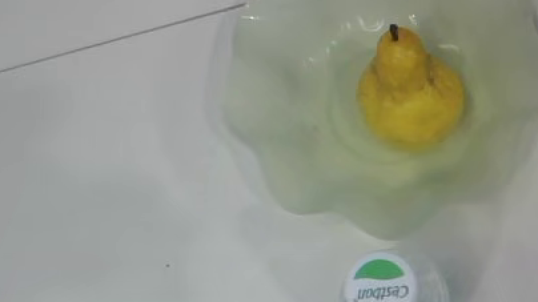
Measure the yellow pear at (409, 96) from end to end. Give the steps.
True size ≈ 7.0 cm
Opposite edges: (372, 61), (447, 133)
Size in the image = √((447 - 372)² + (133 - 61)²) = 104 px
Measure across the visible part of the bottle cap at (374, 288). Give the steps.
True size ≈ 3.0 cm
Opposite edges: (345, 288), (416, 288)
Size in the image = 416 - 345 = 71 px
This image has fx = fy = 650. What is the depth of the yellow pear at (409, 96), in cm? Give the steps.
Depth = focal length · true size / size in the image = 650 · 7.0 / 104 = 43.8 cm
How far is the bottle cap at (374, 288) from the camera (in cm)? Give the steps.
Depth = focal length · true size / size in the image = 650 · 3.0 / 71 = 27.5 cm
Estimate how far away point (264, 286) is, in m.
0.468
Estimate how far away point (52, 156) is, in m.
0.510
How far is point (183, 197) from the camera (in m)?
0.490
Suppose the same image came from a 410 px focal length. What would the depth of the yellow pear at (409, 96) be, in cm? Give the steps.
Depth = focal length · true size / size in the image = 410 · 7.0 / 104 = 27.6 cm
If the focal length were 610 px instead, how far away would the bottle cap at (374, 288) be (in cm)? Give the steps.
Depth = focal length · true size / size in the image = 610 · 3.0 / 71 = 25.8 cm
